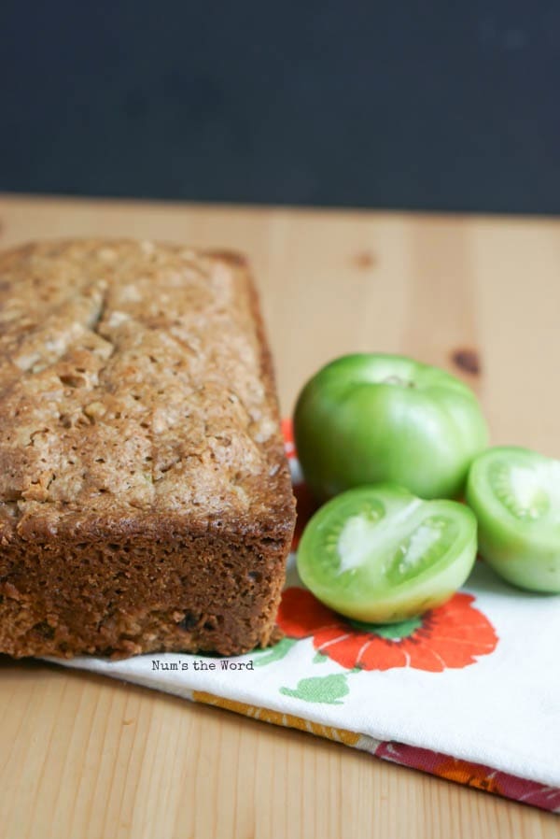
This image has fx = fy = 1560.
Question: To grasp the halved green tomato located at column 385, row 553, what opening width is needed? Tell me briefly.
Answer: Somewhere near 6.0 centimetres.

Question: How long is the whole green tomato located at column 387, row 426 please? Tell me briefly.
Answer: My estimate is 6.9 centimetres.

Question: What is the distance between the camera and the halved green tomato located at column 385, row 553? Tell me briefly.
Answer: Around 52.2 centimetres.

